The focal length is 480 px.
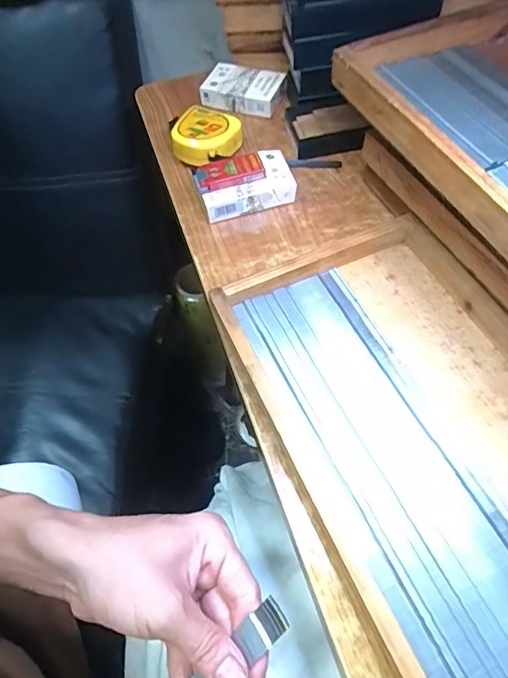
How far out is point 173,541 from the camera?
0.288 meters

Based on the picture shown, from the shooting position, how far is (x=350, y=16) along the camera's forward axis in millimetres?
470

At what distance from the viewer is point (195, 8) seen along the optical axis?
720 mm

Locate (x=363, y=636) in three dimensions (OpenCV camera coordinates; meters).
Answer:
(0.064, 0.175, 0.283)

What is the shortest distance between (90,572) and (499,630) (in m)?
0.237

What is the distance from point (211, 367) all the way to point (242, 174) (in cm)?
76.1

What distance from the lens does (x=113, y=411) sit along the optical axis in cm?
77.6

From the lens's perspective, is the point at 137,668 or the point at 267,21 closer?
the point at 137,668

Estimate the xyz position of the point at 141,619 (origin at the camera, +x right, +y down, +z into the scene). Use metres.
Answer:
(-0.061, 0.152, 0.261)

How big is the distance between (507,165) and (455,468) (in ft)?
0.688

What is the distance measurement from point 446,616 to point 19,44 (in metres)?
0.816

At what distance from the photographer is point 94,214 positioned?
2.967ft

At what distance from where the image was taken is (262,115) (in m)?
0.557

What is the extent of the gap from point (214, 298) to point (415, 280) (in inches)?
6.88

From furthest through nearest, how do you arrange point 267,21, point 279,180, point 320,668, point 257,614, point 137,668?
point 267,21 > point 279,180 > point 137,668 > point 320,668 > point 257,614

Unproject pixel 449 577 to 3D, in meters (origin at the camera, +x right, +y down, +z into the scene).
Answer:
(0.120, 0.146, 0.294)

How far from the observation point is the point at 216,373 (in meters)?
1.178

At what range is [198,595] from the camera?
11.86 inches

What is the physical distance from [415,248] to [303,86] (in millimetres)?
229

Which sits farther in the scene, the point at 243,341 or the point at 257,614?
the point at 243,341

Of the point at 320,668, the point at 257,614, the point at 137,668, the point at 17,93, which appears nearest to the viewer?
the point at 257,614

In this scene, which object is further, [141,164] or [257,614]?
[141,164]

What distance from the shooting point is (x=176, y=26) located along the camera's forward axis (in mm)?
723
